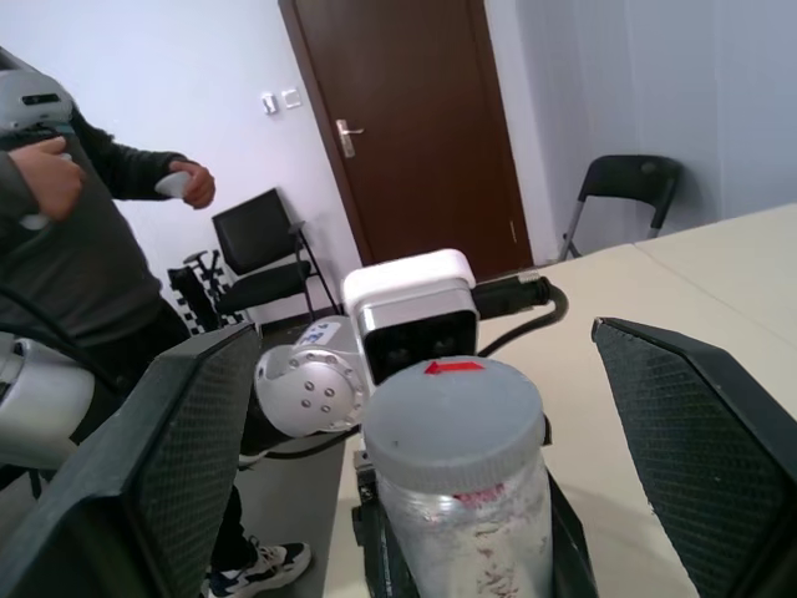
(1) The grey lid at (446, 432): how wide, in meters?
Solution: 0.047 m
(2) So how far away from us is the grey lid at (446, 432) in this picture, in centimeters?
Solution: 12.8 cm
